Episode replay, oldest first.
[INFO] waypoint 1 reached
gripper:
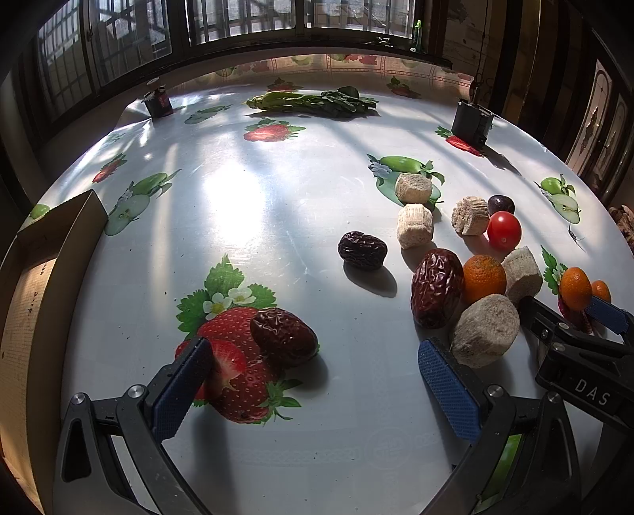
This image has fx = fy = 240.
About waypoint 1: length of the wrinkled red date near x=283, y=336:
3.0 centimeters
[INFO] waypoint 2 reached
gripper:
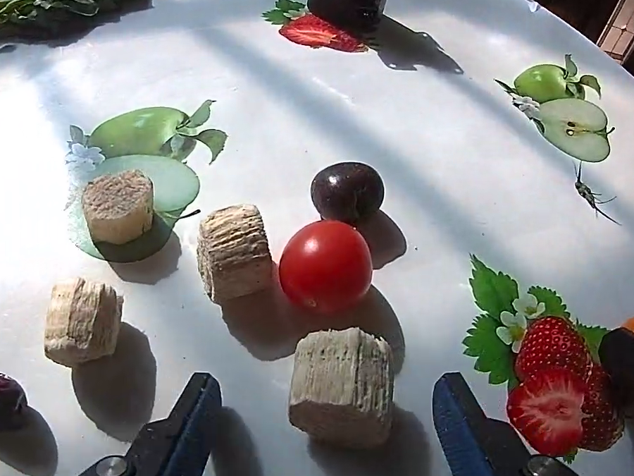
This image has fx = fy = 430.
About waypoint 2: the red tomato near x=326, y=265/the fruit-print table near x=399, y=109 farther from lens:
The fruit-print table
